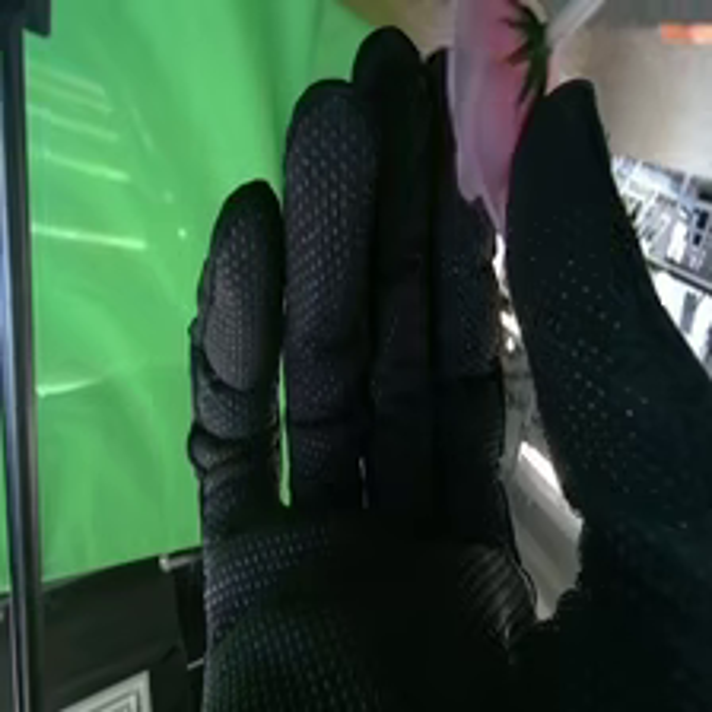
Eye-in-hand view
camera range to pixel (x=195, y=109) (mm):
1005
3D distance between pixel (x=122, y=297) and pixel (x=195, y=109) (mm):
370
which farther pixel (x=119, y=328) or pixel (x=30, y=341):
pixel (x=119, y=328)
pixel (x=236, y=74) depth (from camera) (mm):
1031
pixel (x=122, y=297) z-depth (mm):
1029
